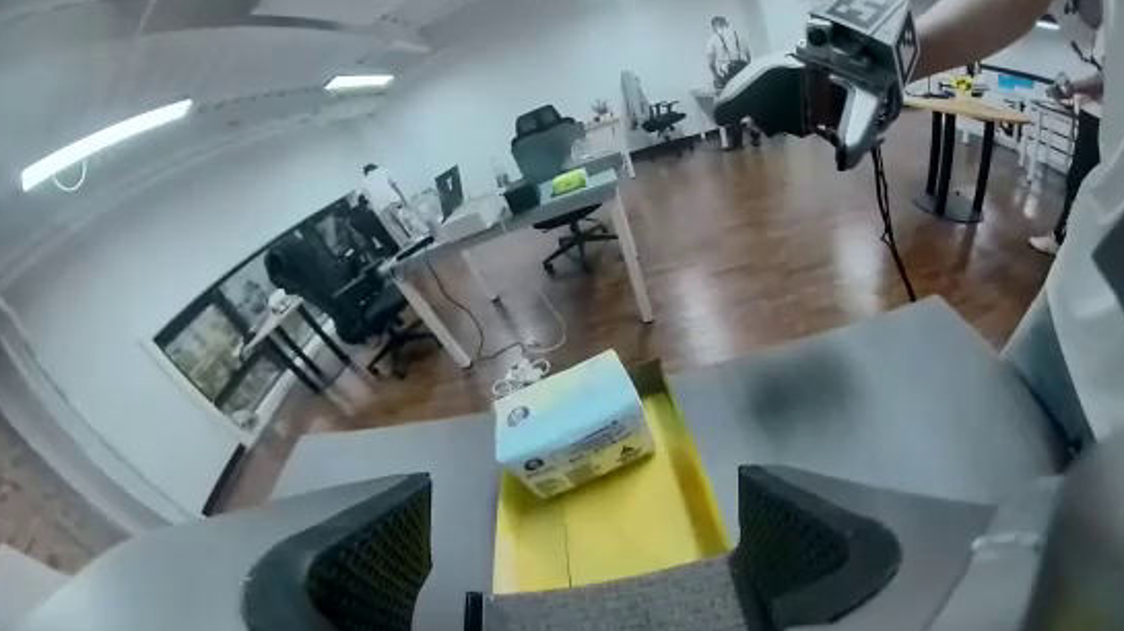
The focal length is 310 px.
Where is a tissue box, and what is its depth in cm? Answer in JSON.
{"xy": [572, 427], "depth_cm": 24.4}
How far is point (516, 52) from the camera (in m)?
3.278
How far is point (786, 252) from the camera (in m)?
1.597
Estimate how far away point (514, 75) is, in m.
3.447
